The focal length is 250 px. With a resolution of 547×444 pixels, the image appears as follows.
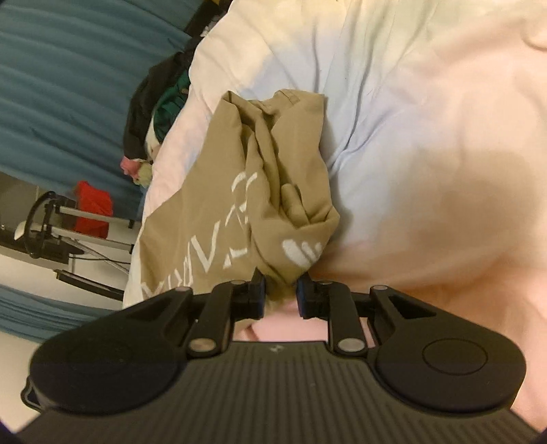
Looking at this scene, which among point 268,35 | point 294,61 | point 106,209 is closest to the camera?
point 294,61

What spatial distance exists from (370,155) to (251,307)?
11.5cm

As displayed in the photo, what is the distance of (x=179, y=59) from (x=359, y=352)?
1.160 m

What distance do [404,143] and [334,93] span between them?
0.265 feet

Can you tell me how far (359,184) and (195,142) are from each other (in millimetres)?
274

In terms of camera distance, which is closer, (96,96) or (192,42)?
(192,42)

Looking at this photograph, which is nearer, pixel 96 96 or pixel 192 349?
pixel 192 349

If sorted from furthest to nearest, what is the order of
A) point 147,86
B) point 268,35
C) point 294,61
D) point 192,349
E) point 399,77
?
1. point 147,86
2. point 268,35
3. point 294,61
4. point 399,77
5. point 192,349

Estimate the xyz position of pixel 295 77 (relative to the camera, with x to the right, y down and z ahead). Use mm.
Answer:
(17, -130, 218)

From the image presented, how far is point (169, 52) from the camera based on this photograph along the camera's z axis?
1.134 m

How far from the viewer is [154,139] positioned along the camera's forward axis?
0.942 m

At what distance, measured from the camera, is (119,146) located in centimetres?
121.3

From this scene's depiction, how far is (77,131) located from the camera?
102.4cm

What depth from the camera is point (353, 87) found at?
0.562 feet

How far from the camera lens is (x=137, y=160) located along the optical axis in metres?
1.033

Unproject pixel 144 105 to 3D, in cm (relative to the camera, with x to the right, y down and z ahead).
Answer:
(-55.2, -44.5, 88.1)

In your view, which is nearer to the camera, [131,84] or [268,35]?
[268,35]

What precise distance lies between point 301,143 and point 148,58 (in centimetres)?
144.2

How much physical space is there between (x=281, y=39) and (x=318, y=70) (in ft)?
0.305

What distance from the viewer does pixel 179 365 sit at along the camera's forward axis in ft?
0.155

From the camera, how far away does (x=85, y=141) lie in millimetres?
1076

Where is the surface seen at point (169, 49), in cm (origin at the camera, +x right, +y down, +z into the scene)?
(-61.5, -93.3, 112.5)

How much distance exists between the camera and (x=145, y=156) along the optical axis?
3.286 ft
